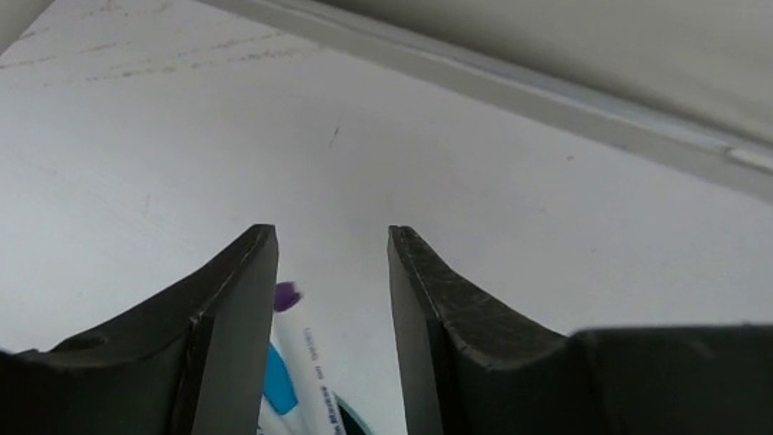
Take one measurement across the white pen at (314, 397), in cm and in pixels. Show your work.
Physical span ~ 1.4 cm
Endpoints: (300, 402), (333, 392)
Apparent span = sqrt((333 - 300)**2 + (402 - 392)**2) = 34 px
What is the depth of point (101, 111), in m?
0.42
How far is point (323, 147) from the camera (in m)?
0.38
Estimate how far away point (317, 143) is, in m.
0.38
